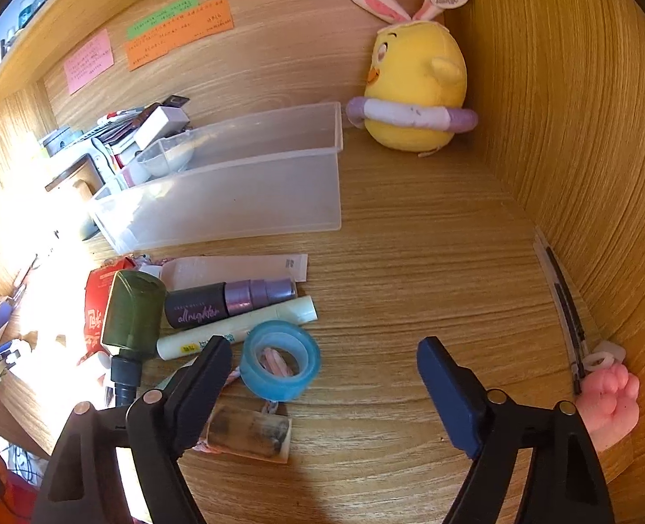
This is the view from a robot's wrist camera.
<question>Which one is deeper in the image, the yellow plush chick at column 417, row 95 or the blue tape roll at column 257, row 366? Return JSON.</question>
<answer>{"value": "yellow plush chick"}</answer>
<question>Report the point-to-point distance between the purple tube at column 235, row 303 and the green bottle at column 133, row 312. Report lengths in inches. Round it. Return JSON.</question>
<answer>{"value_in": 3}</answer>
<question>Would you say the small tan block at column 248, row 432 or the white stick at column 239, row 326 is farther from the camera? Return JSON.</question>
<answer>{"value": "white stick"}</answer>
<question>Give me the depth of the spot at pixel column 240, row 236. Report lengths in inches. Round it. Return JSON.</question>
<answer>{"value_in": 9}</answer>
<question>which of the spot at pixel column 252, row 482 and the spot at pixel column 105, row 363 does the camera see from farther away
Return JSON.</question>
<answer>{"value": "spot at pixel column 105, row 363"}</answer>
<question>Determine whether the spot at pixel column 409, row 302 is positioned farther from the camera than the spot at pixel column 123, row 411. Return JSON.</question>
<answer>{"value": true}</answer>
<question>please estimate depth for the green bottle at column 133, row 312
Report lengths in inches. Round it. Return JSON.</question>
<answer>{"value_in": 6}</answer>
<question>how far past the spot at pixel column 382, row 361 is the spot at pixel column 485, row 139, depth-wise
Report lengths in inches. Round it. Return JSON.</question>
<answer>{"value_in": 5}</answer>
